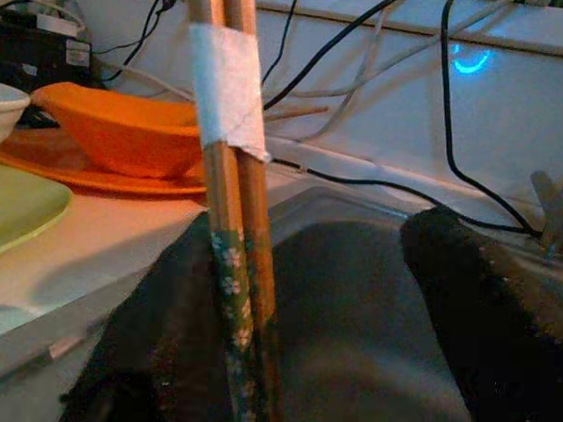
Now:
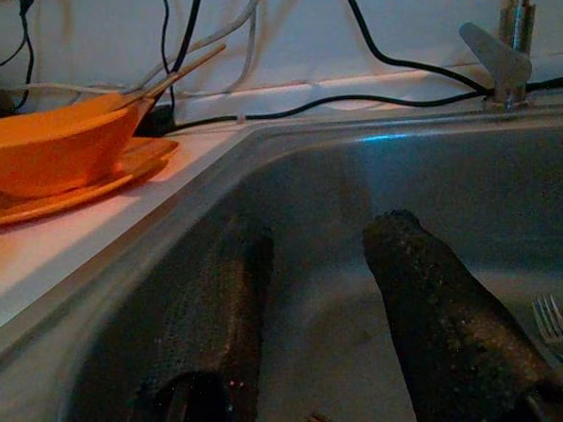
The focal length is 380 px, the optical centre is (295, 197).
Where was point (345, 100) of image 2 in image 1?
[402, 190]
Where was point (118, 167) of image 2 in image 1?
[188, 173]
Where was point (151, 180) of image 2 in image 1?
hidden
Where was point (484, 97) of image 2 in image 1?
[528, 236]
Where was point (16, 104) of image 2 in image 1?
[105, 76]
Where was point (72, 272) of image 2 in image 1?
[151, 260]
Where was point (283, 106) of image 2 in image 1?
[343, 173]
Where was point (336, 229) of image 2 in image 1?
[358, 304]
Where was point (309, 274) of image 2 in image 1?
[318, 336]
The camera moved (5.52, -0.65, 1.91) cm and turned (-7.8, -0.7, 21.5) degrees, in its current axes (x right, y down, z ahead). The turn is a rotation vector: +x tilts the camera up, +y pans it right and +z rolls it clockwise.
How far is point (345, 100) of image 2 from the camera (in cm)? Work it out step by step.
Same point in image 1: (402, 190)
Lens distortion: small
Corrected for the turn = (402, 190) rotated by (7.8, 0.7, -21.5) degrees = (389, 98)
Disparity in x = 389 - 345 = 44 px
Pixels from centre = 389 - 295 = 94 px
Depth = (focal length · move right - pixels from centre · move ahead) / disparity = (380 · 5.52 - 94 · 1.91) / 44 = (2097.6 - 179.54) / 44 = 1918.06 / 44 = 43.6 cm
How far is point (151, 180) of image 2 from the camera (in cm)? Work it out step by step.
Same point in image 1: hidden, so can't triangulate
Depth ≈ 33.0 cm
